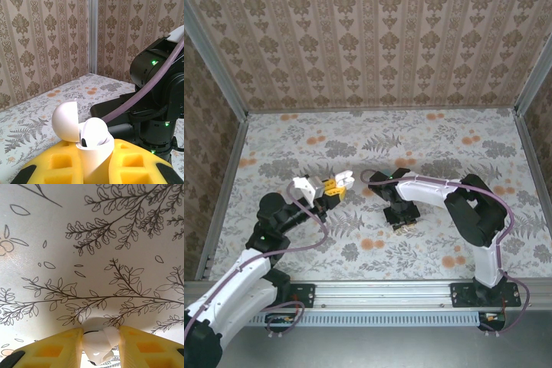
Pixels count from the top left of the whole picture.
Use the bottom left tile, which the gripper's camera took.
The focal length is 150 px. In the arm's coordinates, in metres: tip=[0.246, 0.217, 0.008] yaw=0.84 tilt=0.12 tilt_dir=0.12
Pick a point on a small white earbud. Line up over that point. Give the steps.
Small white earbud: at (96, 340)
Going straight down, the gripper lands at: (100, 332)
Gap right in the picture: about -0.003 m
Gap up in the picture: about 0.007 m (measured in the arm's xy plane; from this camera angle, the point appears below the landing spot)
Picture right, in the arm's axes = (cos(yaw), sin(yaw)) = (cos(0.84), sin(0.84)) = (0.667, 0.745)
Picture up, in the arm's axes = (-sin(yaw), cos(yaw)) = (-0.745, 0.667)
Move = gap right * picture right + gap up * picture up = -0.003 * (0.667, 0.745) + 0.007 * (-0.745, 0.667) = (-0.007, 0.002) m
Target = tip + move = (0.246, 0.217) + (-0.007, 0.002) = (0.239, 0.219) m
Length of the move = sqrt((-0.007)^2 + 0.002^2) = 0.007 m
Lined up already (within 0.02 m)? 0.007 < 0.02, so yes
